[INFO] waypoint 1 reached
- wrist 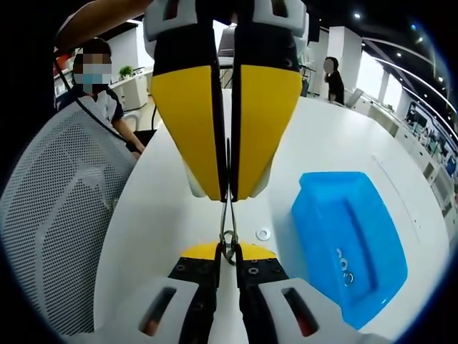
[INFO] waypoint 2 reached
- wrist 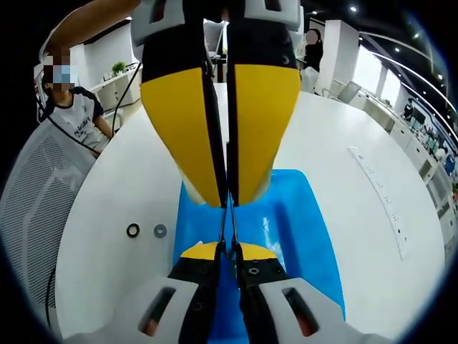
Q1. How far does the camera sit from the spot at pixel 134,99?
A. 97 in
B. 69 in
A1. A.

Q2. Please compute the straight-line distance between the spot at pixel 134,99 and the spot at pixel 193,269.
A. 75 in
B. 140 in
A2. B.

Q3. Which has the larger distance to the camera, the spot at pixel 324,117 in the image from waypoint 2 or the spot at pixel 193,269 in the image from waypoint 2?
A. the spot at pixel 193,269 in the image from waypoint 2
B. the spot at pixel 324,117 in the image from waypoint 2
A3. B.

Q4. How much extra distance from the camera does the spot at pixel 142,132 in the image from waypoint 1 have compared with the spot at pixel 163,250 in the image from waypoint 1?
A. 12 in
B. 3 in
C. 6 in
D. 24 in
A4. D.

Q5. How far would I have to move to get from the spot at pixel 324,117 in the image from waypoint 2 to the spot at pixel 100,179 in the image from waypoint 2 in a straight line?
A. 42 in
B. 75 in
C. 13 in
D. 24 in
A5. D.

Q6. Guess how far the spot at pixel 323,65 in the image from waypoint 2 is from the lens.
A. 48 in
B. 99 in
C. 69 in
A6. B.

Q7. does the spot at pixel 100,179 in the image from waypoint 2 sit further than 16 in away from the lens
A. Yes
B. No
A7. B.

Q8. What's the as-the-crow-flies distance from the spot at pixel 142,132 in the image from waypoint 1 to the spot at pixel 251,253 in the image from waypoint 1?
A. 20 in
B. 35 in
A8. B.

